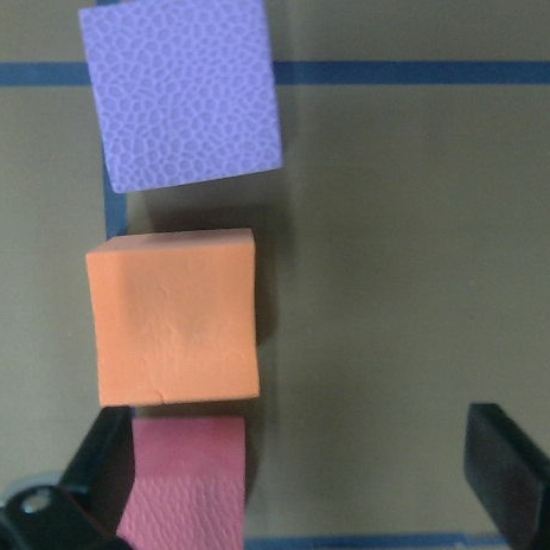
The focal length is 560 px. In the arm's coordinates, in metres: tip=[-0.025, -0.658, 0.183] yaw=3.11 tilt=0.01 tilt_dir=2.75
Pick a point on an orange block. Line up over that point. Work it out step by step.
Orange block: at (171, 293)
Going straight down, the gripper lands at: (285, 316)
Gap right in the picture: about -0.044 m
Gap up in the picture: about 0.026 m
Picture right, in the arm's axes = (cos(yaw), sin(yaw)) = (cos(3.11), sin(3.11)) = (-1.000, 0.032)
Picture up, in the arm's axes = (-sin(yaw), cos(yaw)) = (-0.032, -1.000)
Move = gap right * picture right + gap up * picture up = -0.044 * (-1.000, 0.032) + 0.026 * (-0.032, -1.000) = (0.043, -0.027) m
Target = tip + move = (-0.025, -0.658) + (0.043, -0.027) = (0.018, -0.685) m
Length of the move = sqrt(0.043^2 + (-0.027)^2) = 0.051 m
Lined up before the move (within 0.02 m)? 0.051 >= 0.02, so no
